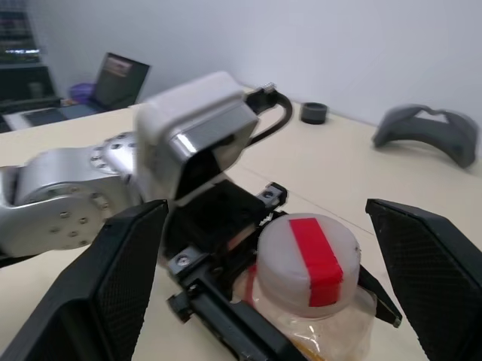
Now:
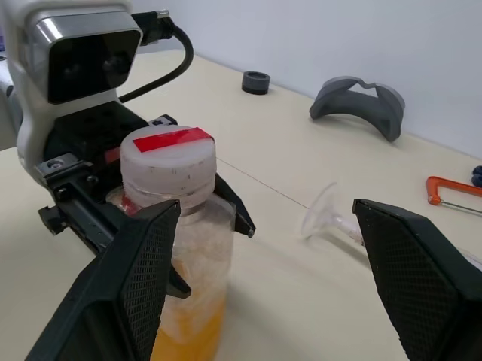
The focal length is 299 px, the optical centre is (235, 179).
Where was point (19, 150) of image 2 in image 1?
hidden
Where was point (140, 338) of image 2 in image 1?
on the gripper
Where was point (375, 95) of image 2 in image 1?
[444, 121]
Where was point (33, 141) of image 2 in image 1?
hidden
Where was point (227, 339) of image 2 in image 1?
out of view
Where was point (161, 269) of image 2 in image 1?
on the gripper
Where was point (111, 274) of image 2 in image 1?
on the gripper
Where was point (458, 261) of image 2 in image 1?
on the gripper
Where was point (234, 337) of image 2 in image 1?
out of view
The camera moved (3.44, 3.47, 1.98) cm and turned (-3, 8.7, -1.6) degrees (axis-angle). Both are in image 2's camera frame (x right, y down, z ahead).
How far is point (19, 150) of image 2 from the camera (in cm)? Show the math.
Match in image 1: hidden, so can't triangulate
Depth by eye ≈ 15.3 cm
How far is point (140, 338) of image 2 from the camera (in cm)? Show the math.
Match in image 1: it moves with the camera, so can't triangulate
Depth by eye ≈ 6.5 cm
